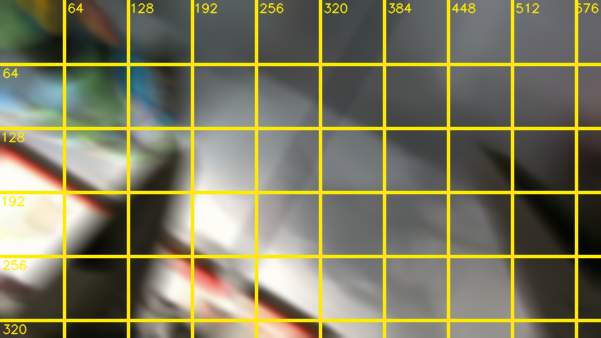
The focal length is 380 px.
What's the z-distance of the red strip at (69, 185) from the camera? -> 10.3 inches
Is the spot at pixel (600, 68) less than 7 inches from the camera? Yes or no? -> no
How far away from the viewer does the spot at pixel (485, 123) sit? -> 10.1 inches
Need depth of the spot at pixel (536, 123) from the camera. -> 10.0 inches
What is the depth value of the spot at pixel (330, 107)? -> 10.4 inches
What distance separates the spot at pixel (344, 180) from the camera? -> 9.9 inches
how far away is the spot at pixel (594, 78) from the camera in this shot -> 10.2 inches
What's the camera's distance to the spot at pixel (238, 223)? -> 9.7 inches
